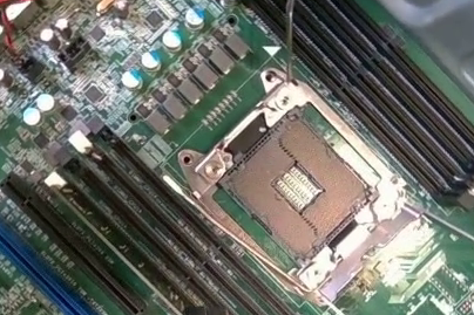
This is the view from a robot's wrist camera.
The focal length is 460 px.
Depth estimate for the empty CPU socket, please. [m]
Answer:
approx. 0.223 m
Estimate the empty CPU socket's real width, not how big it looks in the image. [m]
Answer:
approx. 0.059 m
